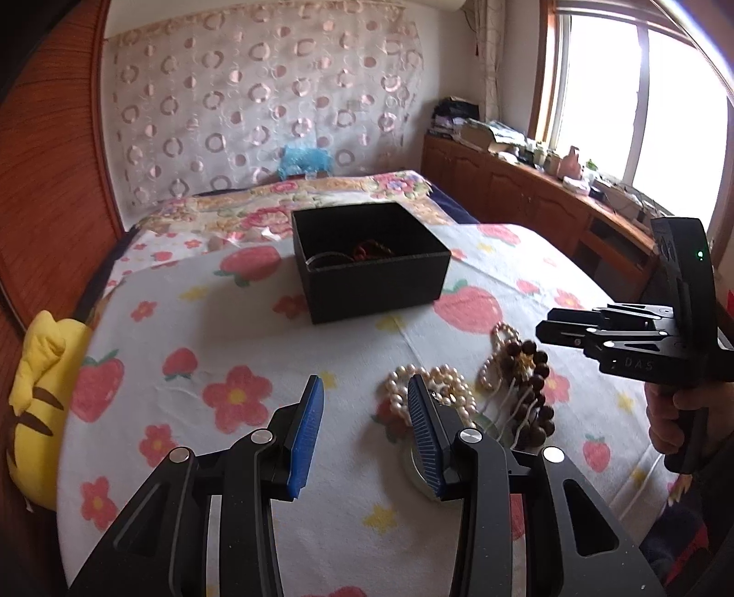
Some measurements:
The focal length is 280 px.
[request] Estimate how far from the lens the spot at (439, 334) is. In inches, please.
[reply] 9.6 inches
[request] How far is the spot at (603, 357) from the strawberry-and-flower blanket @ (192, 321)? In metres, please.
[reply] 0.332 metres
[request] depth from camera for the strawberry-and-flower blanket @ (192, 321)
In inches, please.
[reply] 9.2 inches
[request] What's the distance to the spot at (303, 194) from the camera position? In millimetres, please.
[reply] 1196 millimetres
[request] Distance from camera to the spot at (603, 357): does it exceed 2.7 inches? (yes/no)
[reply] yes
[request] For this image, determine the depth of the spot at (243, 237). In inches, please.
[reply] 33.4 inches
